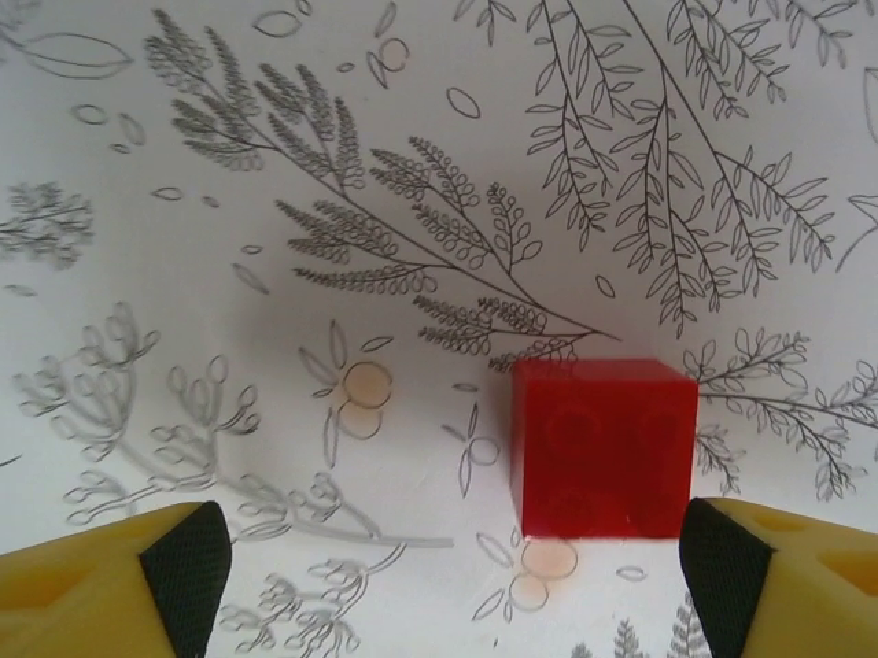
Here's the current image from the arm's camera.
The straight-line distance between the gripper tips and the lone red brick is 0.031m.
